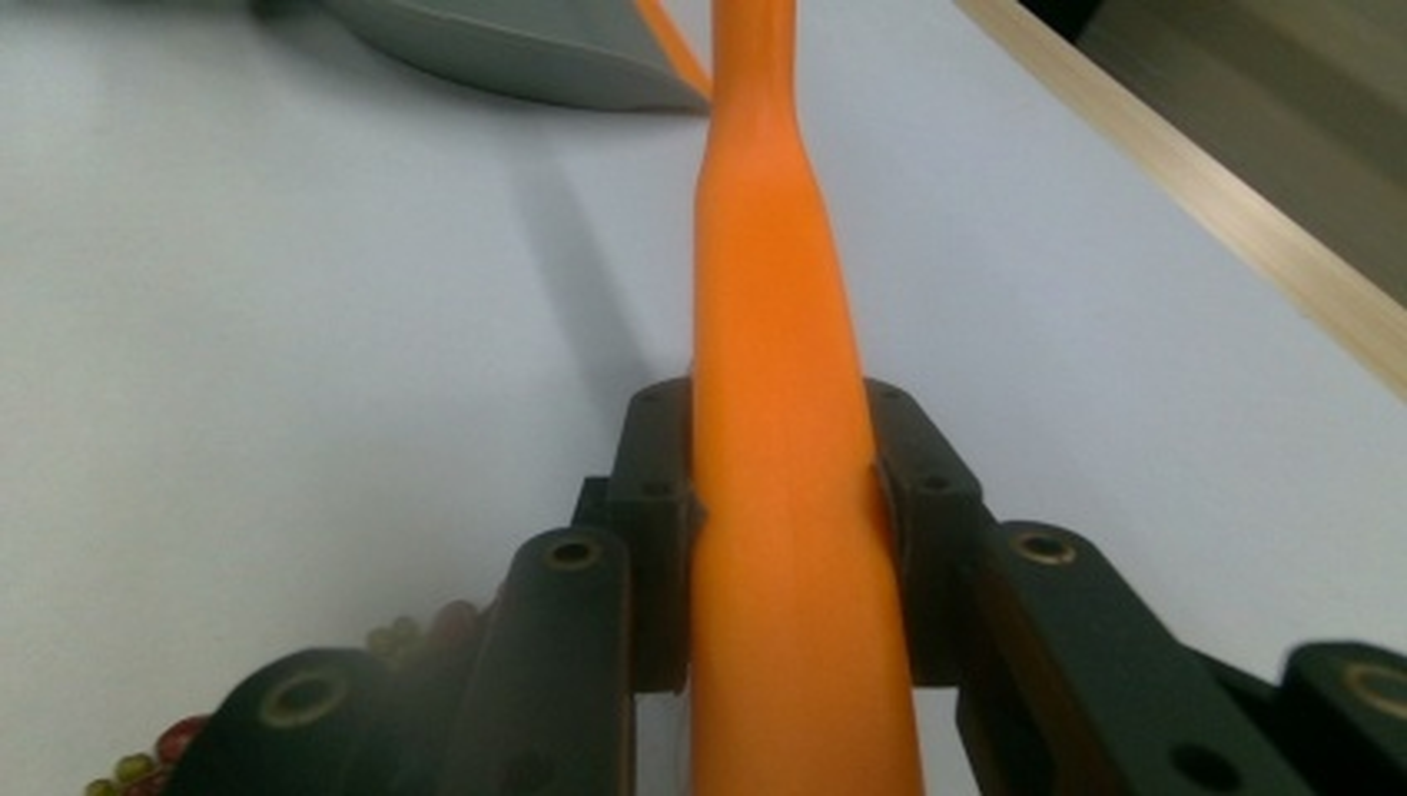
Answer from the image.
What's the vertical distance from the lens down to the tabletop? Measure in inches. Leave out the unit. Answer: 5
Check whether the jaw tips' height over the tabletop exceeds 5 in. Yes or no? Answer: no
